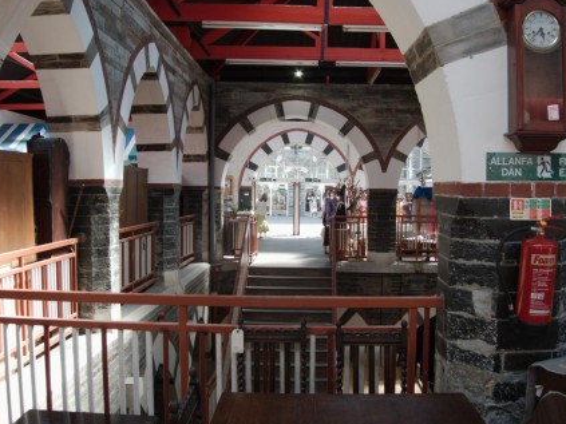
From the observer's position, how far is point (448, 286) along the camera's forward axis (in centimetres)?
261

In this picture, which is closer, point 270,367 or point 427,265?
point 270,367

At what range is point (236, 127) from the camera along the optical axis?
9.60 metres

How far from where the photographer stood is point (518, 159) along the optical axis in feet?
8.06

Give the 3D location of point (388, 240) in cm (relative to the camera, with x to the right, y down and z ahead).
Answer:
(219, 58, 929)

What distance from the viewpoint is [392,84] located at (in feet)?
31.1

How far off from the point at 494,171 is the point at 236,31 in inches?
281

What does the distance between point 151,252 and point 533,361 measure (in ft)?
17.9

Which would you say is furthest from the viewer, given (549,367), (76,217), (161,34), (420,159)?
(420,159)

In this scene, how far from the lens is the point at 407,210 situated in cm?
1337

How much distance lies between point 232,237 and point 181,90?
3.88 m

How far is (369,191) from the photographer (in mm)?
9552

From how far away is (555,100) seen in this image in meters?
2.32

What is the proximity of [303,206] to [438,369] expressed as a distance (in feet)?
73.5

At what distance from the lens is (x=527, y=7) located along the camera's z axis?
2.33 meters

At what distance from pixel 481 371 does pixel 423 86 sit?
1697mm

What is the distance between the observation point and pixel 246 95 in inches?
378

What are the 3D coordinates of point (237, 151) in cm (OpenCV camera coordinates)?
(-140, -188, 1428)

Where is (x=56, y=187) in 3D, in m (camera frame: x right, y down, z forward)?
(-2.11, -0.23, 4.38)

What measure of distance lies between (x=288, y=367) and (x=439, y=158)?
153 centimetres

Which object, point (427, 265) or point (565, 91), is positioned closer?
point (565, 91)

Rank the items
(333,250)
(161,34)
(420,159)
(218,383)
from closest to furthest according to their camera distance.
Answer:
(218,383) < (161,34) < (333,250) < (420,159)

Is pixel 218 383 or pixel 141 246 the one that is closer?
pixel 218 383
